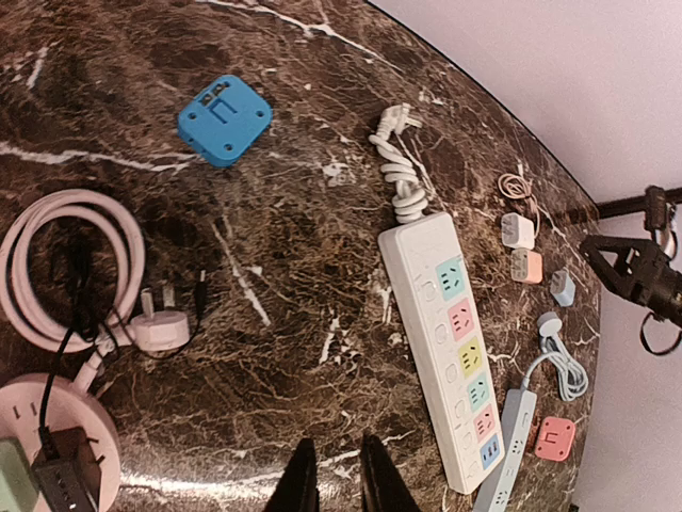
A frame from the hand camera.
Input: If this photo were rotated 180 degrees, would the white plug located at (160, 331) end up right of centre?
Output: Yes.
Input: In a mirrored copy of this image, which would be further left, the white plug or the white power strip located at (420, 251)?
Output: The white power strip.
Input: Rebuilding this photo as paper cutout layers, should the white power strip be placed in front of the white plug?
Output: No.
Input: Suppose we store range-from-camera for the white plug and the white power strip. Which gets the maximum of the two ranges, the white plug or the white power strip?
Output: The white power strip.
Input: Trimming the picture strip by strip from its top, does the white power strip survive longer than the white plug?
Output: No.
